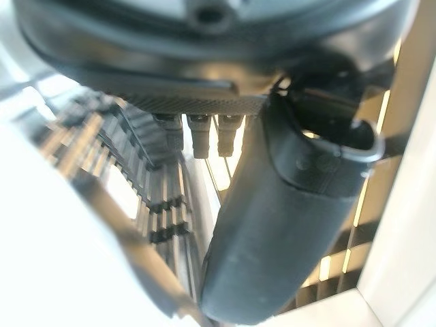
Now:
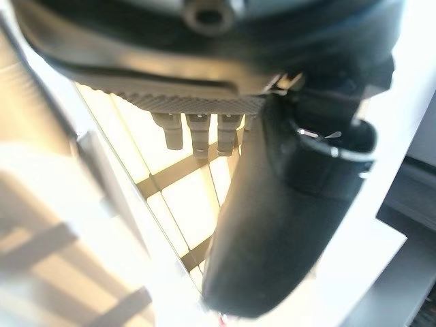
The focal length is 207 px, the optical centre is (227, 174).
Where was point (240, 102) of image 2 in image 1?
on the gripper
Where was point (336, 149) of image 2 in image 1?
on the gripper
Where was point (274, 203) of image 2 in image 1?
on the gripper
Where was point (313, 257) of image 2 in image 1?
on the gripper
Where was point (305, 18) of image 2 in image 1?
on the gripper
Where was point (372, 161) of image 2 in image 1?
on the gripper
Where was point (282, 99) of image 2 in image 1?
on the gripper
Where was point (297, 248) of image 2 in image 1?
on the gripper
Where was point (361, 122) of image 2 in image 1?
on the gripper
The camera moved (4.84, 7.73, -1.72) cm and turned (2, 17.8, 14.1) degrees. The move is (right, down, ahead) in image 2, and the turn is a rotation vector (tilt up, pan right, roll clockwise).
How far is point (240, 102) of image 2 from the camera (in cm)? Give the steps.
Same point in image 1: it moves with the camera, so can't triangulate
Depth ≈ 7.1 cm
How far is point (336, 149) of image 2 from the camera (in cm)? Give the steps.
Same point in image 1: it moves with the camera, so can't triangulate
Depth ≈ 5.1 cm
